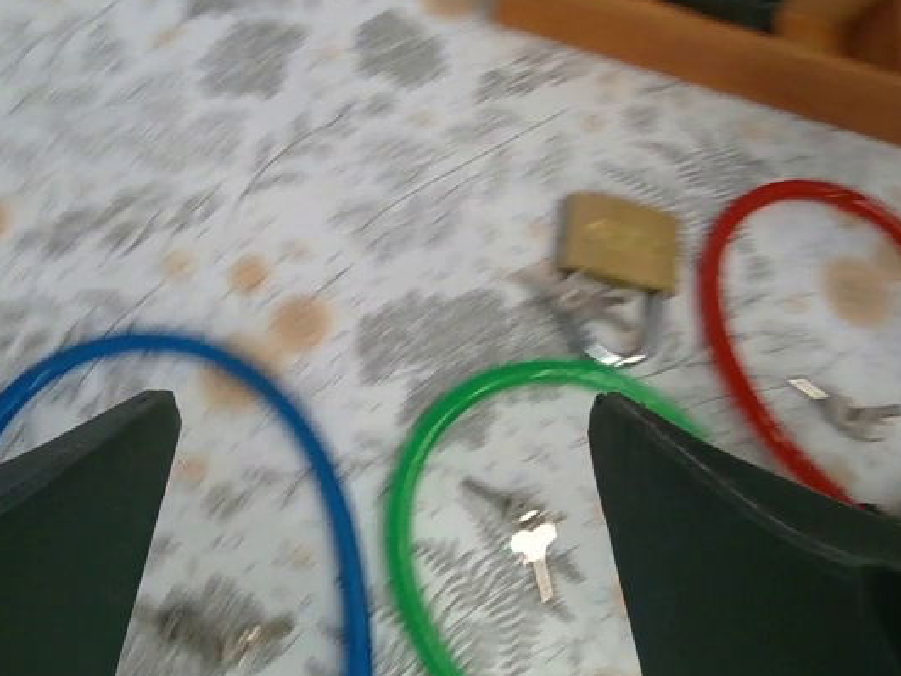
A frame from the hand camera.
Input: The small key near (531, 542) is on the left or the right of the end effector?
Output: Right
Input: how far till the fingertips are even with the small key near (531, 542)
Roughly is fine.
Output: Approximately 6 centimeters
